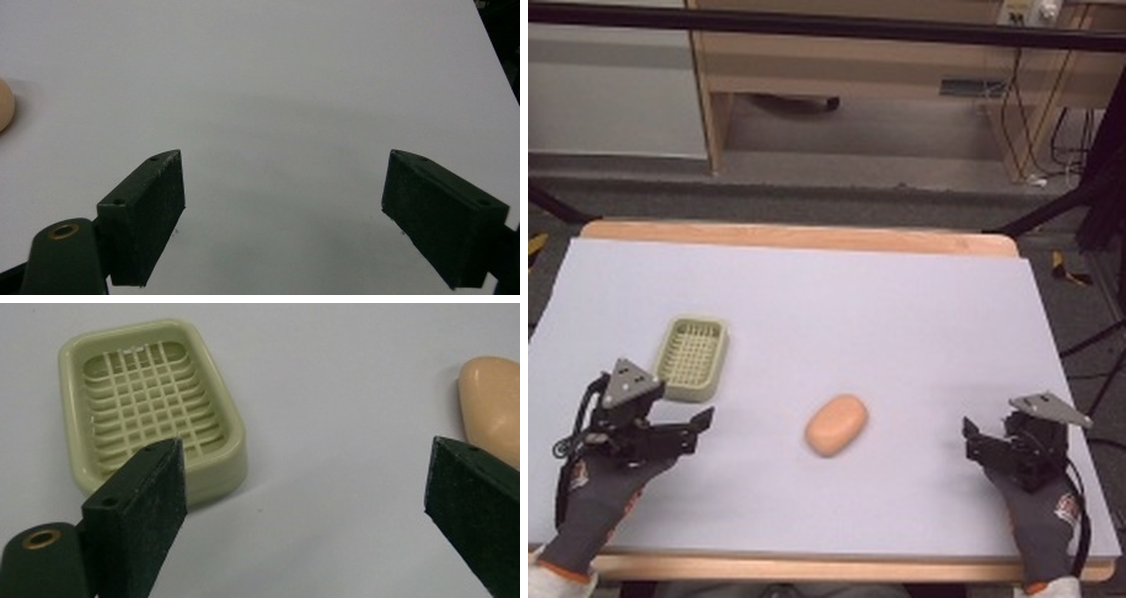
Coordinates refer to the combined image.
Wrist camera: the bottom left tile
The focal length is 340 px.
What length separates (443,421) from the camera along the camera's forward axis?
228mm

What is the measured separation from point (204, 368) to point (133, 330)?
5.9cm

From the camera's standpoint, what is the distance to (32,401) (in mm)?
223

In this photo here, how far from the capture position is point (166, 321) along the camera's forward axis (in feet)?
0.740

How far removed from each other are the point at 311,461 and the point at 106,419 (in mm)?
122

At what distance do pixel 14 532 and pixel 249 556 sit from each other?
11.7cm

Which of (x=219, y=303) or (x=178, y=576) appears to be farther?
(x=219, y=303)

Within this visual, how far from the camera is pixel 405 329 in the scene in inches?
11.28

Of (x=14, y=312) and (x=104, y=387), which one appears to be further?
(x=14, y=312)

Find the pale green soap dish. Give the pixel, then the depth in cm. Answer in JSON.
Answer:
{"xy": [148, 408], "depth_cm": 20.7}

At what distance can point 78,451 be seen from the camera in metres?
0.165

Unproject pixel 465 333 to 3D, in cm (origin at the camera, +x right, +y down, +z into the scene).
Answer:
(17.9, -10.2, 28.7)

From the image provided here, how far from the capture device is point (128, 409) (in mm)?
202

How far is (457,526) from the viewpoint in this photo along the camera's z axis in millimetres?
83

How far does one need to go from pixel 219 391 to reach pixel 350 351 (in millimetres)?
129

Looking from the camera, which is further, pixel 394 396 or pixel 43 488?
pixel 394 396

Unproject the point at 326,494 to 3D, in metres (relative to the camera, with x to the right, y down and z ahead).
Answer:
(0.038, 0.025, 0.193)

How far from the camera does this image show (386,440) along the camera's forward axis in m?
0.216
